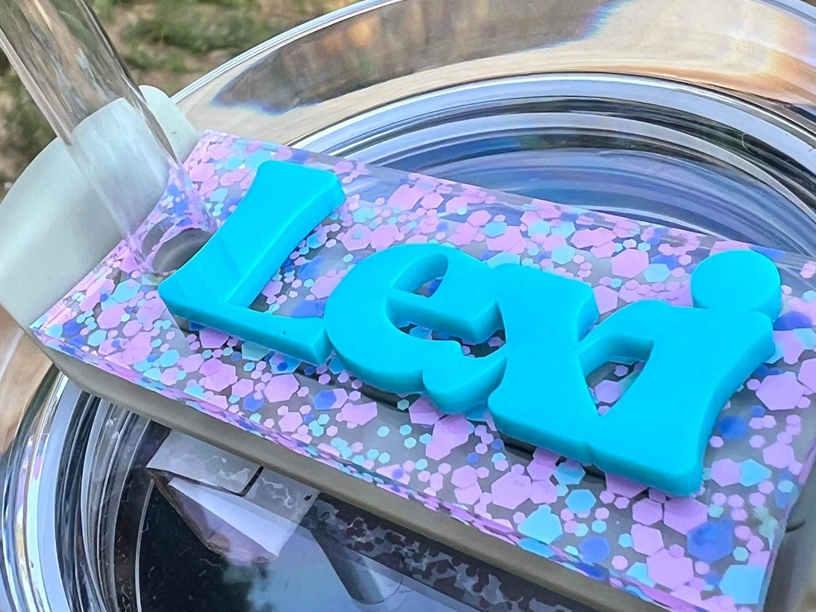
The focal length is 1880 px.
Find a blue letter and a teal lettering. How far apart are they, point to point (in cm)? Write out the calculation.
Blue letter: at (257, 259), depth ≈ 19.3 cm
Teal lettering: at (491, 309), depth ≈ 18.2 cm
Offset in the image plane ≈ 2.4 cm
Depth offset = 19.3 - 18.2 = 1.1 cm
Straight-line distance = sqrt(offset in the image plane^2 + depth offset^2) = sqrt(2.4^2 + 1.1^2) = 2.6 cm
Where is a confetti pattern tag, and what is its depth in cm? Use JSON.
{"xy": [468, 452], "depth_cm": 17.6}
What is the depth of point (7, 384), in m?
0.210
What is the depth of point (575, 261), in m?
0.188
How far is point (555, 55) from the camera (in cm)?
22.8
